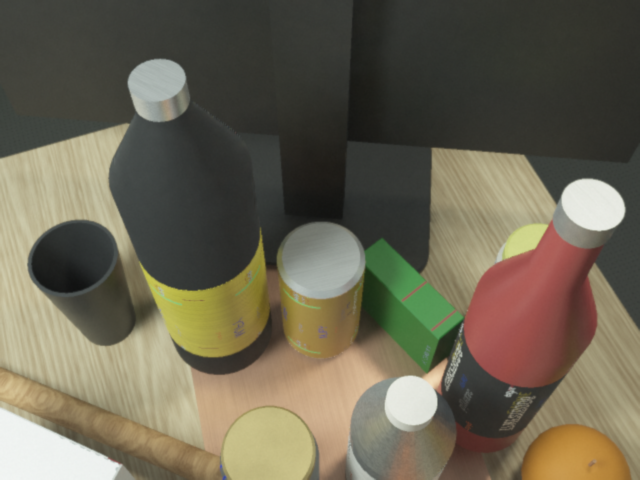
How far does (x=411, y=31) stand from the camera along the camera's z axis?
537 mm

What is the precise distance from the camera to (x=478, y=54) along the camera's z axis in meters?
0.549

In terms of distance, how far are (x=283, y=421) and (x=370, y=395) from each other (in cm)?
6.1

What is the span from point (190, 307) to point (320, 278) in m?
0.096

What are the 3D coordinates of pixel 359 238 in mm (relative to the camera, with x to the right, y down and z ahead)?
(37, -1, 697)

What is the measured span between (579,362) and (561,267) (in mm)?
284

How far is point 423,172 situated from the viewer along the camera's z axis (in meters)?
0.737

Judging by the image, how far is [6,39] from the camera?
58.5cm

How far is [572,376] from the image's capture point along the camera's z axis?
2.094ft

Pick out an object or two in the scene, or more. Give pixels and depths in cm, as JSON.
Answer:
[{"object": "bottle", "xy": [529, 322], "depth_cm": 43.0}, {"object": "box", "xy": [408, 307], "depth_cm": 58.9}]

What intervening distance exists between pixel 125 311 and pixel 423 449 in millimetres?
285

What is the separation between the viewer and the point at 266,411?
0.502m

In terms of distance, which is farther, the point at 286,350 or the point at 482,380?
the point at 286,350

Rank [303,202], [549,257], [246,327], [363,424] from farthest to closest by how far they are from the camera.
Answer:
[303,202] → [246,327] → [363,424] → [549,257]

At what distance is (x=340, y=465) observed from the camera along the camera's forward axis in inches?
23.58

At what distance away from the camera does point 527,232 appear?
1.842ft

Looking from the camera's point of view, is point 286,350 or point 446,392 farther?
point 286,350

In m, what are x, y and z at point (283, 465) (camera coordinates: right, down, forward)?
(-0.023, 0.145, 0.484)
